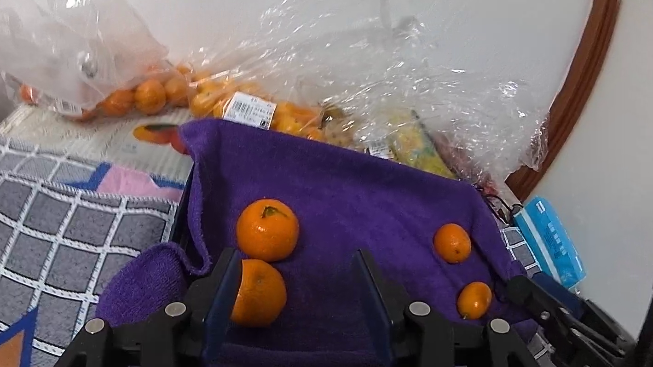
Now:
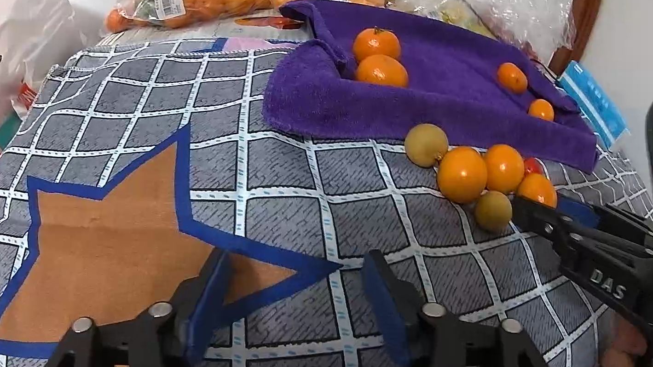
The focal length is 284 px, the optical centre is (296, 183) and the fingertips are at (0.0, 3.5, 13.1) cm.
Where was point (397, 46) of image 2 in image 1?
[293, 233]
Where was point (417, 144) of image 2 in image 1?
out of view
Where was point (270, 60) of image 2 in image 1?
[135, 228]
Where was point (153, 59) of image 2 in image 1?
[27, 186]
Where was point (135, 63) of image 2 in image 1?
[11, 188]
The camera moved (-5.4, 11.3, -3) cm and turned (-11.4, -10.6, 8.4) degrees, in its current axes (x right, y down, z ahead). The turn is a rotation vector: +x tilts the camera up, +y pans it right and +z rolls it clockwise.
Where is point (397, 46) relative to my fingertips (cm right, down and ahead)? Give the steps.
Same point in image 1: (293, 233)
Lens distortion: too large to triangulate
Depth ≈ 21.6 cm
Right of the camera ≈ 8.8 cm
Down from the camera ≈ -12.0 cm
Offset = (right, down, depth) - fingertips = (8.8, -12.0, 21.6) - (0.0, 3.5, 13.1) = (8.8, -15.5, 8.5) cm
Is that point where the fingertips would close? no
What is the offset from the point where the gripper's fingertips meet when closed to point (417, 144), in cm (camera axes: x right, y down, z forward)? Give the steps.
Same point in image 1: out of view, so can't triangulate
Depth ≈ 16.0 cm
Right of the camera ≈ 7.3 cm
Down from the camera ≈ -2.3 cm
Offset = (right, down, depth) - fingertips = (7.3, -2.3, 16.0) - (0.0, 3.5, 13.1) = (7.3, -5.8, 2.9) cm
Is that point where the fingertips would close? no
